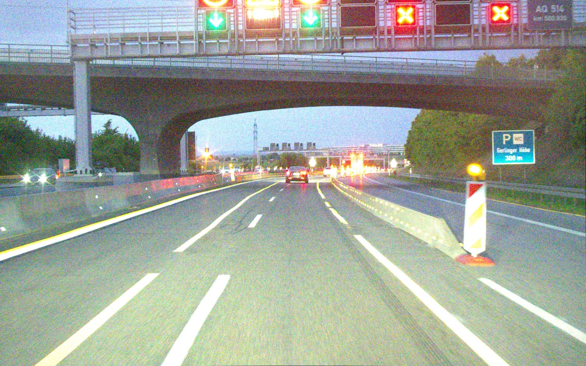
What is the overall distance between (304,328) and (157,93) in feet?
189

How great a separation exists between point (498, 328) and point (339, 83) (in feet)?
201

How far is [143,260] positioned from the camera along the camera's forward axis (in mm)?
16698

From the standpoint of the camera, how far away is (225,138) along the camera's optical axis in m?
40.2

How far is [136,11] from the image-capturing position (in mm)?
41073

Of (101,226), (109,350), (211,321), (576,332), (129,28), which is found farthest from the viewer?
(129,28)

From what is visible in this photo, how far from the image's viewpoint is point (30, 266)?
15669 mm

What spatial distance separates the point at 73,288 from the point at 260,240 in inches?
346

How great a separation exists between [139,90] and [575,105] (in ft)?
88.2

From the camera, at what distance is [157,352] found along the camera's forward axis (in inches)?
342

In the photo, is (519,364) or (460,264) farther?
(460,264)

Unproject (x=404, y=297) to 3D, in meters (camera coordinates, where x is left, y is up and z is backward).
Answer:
(-1.33, -1.38, -12.25)

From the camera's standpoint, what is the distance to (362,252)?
18.7 metres

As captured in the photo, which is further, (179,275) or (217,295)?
(179,275)

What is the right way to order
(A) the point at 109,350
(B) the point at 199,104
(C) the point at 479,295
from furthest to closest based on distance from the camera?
1. (B) the point at 199,104
2. (C) the point at 479,295
3. (A) the point at 109,350

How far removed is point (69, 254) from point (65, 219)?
8.06m

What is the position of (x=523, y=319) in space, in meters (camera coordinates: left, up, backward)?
(-2.37, -1.41, -10.64)

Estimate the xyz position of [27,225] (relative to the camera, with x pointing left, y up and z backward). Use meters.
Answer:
(5.64, -0.98, -22.32)

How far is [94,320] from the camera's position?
10398mm

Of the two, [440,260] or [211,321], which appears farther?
[440,260]

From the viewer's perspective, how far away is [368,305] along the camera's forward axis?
1160 centimetres

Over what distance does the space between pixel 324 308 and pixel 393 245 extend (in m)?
9.21

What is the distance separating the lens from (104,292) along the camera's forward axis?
12.7 m
